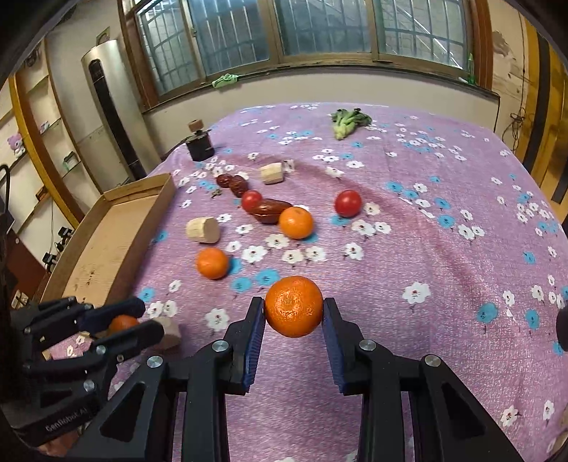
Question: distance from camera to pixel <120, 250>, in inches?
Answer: 11.2 in.

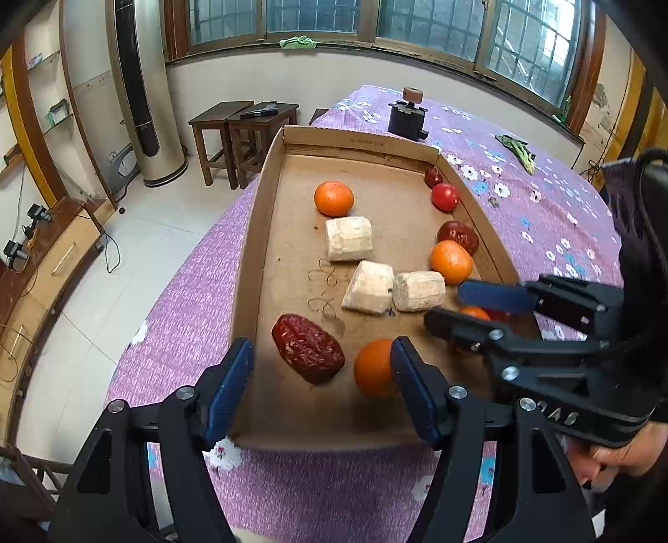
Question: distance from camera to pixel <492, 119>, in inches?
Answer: 38.3 in.

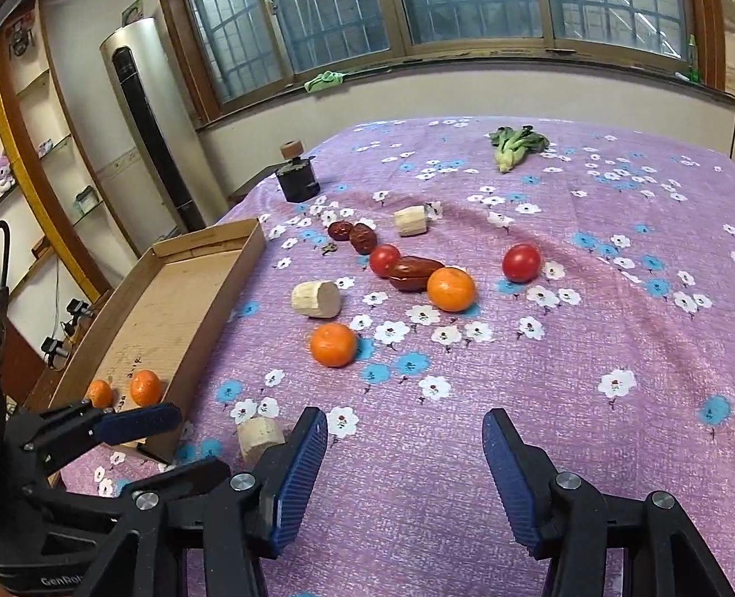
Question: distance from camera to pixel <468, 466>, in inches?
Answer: 6.7 in.

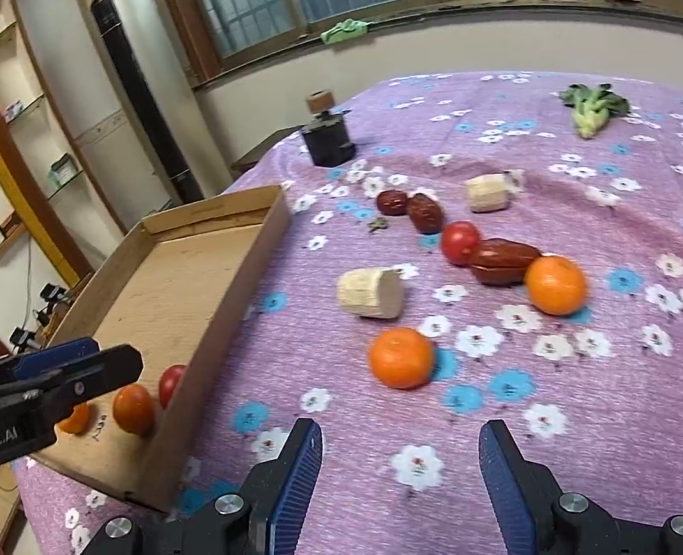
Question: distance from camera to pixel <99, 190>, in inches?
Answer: 68.4 in.

